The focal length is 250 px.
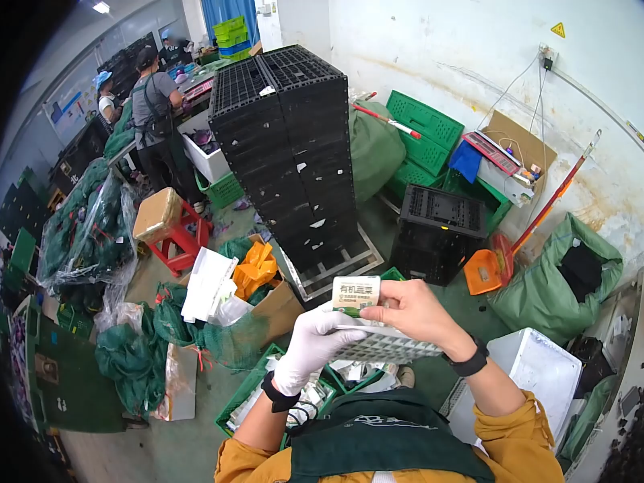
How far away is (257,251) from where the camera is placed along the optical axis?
105.4cm

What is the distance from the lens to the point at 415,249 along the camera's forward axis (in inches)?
60.60

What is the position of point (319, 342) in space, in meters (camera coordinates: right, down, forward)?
(-0.005, 0.124, 0.289)

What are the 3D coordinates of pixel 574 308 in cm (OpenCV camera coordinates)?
(123.1, 32.2, 70.2)

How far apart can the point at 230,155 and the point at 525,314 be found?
61.86 inches

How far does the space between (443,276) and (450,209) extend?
61.7cm

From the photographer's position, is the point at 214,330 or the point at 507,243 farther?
the point at 507,243

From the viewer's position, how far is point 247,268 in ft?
3.329

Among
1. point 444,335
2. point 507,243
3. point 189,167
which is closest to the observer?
point 444,335

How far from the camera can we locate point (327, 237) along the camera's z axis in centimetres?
125.3

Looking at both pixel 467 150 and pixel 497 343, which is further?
pixel 467 150

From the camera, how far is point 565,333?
77.6cm

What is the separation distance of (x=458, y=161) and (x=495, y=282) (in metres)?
0.877

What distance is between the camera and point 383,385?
1.091 meters

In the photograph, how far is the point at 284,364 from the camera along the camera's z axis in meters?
0.300

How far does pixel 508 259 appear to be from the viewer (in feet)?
3.837

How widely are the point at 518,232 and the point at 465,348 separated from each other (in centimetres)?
160.7

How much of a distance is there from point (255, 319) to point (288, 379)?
69.4 cm

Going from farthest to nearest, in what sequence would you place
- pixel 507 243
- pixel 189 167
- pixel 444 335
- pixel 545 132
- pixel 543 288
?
pixel 189 167, pixel 507 243, pixel 543 288, pixel 545 132, pixel 444 335

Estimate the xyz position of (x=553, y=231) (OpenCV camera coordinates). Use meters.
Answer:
(1.214, -0.075, 0.879)

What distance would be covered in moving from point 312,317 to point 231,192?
71.36 inches

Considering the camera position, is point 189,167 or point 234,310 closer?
point 234,310

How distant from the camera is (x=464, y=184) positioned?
1.528 m
